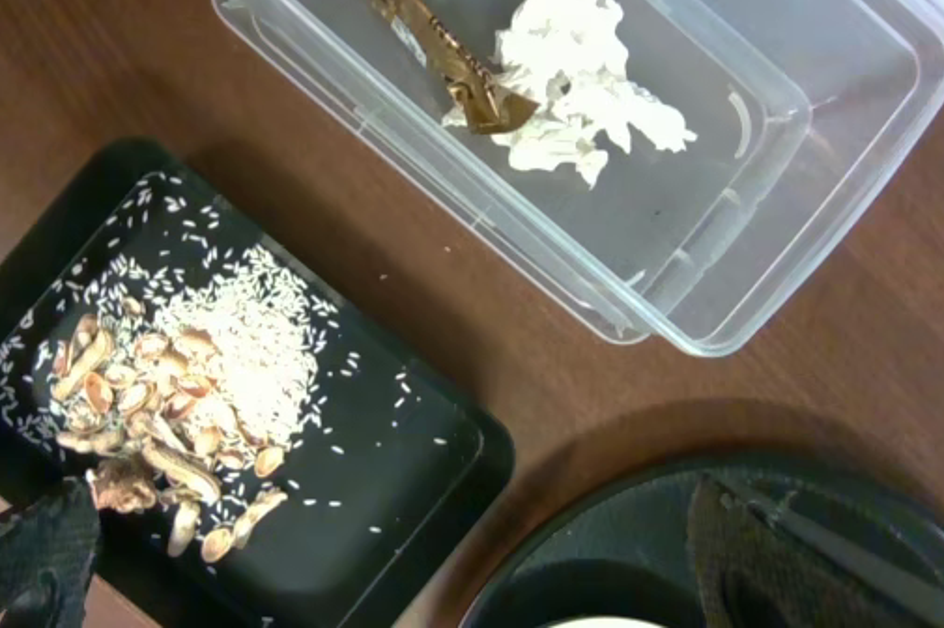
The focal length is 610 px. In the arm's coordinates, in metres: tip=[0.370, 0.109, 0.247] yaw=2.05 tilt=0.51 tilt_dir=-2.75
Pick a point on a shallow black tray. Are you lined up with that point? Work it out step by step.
Shallow black tray: at (324, 572)
Going straight down, the gripper lands at: (375, 378)
Error right in the picture ≈ -0.028 m
Error up in the picture ≈ -0.110 m
Picture right, in the arm's axes = (cos(yaw), sin(yaw)) = (cos(2.05), sin(2.05)) = (-0.461, 0.887)
Picture up, in the arm's axes = (-sin(yaw), cos(yaw)) = (-0.887, -0.461)
Move = error right × picture right + error up × picture up = -0.028 × (-0.461, 0.887) + (-0.110) × (-0.887, -0.461) = (0.110, 0.026) m
Target = tip + move = (0.370, 0.109) + (0.110, 0.026) = (0.480, 0.135) m
Length of the move = √(0.110² + 0.026²) = 0.113 m
Lined up (within 0.02 m)? 0.113 ≥ 0.02, so no
